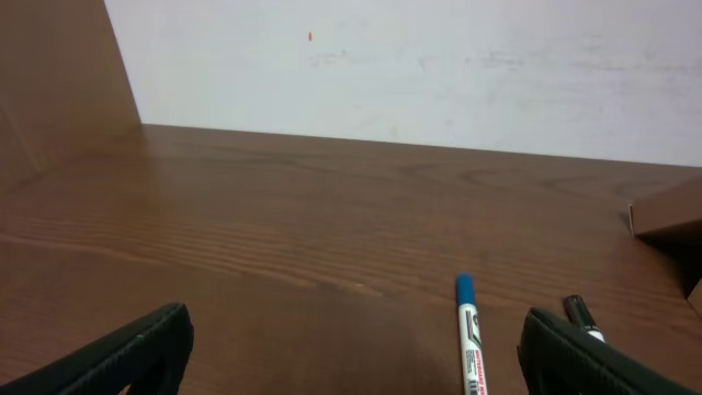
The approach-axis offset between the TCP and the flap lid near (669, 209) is 0.250 meters.
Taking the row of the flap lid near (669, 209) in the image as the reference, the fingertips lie below it.
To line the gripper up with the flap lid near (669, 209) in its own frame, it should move 0.324 meters to the right and 0.097 meters down.
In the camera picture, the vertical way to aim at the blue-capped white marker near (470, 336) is down.
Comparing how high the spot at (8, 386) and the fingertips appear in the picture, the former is lower.
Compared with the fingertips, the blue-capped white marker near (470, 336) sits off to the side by 0.089 meters to the right.
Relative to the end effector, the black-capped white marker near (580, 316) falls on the right.
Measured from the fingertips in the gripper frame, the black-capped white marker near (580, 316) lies 0.188 meters to the right, 0.144 meters down and 0.149 meters forward.
